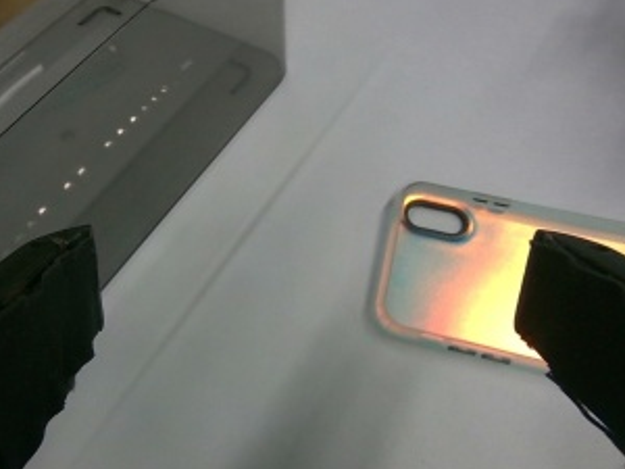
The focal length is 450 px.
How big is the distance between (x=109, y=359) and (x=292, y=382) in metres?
0.08

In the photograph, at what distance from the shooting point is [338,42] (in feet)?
0.92

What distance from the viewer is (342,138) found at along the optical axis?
24.6 centimetres

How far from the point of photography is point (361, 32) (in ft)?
0.93

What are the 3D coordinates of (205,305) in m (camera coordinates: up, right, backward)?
(-0.032, -0.049, -0.201)

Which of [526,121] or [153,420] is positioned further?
[526,121]

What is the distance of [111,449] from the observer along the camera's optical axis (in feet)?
0.57

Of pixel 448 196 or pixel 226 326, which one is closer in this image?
pixel 226 326

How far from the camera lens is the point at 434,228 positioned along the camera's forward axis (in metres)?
0.22

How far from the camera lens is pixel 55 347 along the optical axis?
7.1 cm

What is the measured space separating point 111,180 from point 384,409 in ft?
0.57

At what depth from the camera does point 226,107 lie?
0.25 metres

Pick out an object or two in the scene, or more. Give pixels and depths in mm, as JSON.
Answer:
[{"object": "box", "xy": [65, 117], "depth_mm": 252}, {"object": "case", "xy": [492, 284], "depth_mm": 208}]

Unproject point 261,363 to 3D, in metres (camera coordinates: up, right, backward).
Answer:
(-0.054, -0.022, -0.190)

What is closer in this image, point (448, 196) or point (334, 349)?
point (334, 349)

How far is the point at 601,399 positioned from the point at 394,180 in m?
0.16

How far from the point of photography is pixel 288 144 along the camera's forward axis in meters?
0.24

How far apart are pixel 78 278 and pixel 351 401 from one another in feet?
0.44
